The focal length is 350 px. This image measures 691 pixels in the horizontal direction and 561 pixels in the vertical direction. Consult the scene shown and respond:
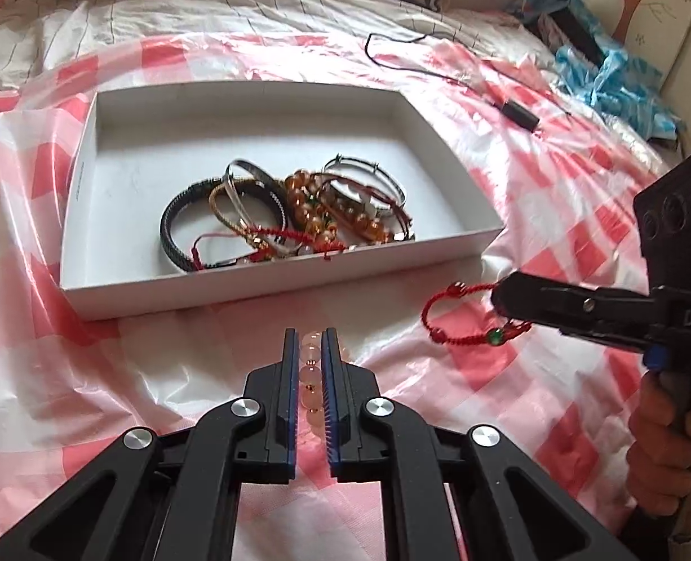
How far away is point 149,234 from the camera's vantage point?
18.5 cm

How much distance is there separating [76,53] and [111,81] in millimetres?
125

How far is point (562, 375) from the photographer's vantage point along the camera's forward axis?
20.0cm

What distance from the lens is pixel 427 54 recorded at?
0.530 meters

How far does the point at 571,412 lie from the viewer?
182mm

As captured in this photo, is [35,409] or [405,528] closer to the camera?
[405,528]

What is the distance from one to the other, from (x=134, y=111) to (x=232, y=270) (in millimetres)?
184

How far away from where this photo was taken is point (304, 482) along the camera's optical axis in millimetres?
126

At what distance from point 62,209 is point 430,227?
267 millimetres

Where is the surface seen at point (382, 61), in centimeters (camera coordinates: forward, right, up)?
(46.2, 6.7, 33.6)

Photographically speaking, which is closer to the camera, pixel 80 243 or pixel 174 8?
pixel 80 243

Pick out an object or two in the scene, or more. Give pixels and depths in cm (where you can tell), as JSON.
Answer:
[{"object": "pink bead bracelet", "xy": [309, 369]}, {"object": "white tray", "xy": [92, 200], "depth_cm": 18.1}, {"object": "small box", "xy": [518, 110], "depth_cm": 48.2}, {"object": "red cord bracelet", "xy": [452, 319]}]

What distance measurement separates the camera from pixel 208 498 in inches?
2.00

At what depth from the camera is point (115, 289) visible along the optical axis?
0.435ft

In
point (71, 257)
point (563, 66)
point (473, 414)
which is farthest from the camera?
point (563, 66)

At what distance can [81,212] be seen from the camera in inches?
6.26

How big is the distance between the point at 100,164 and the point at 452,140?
1.103ft

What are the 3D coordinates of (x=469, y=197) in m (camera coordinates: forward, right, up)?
(0.273, 0.105, 0.067)
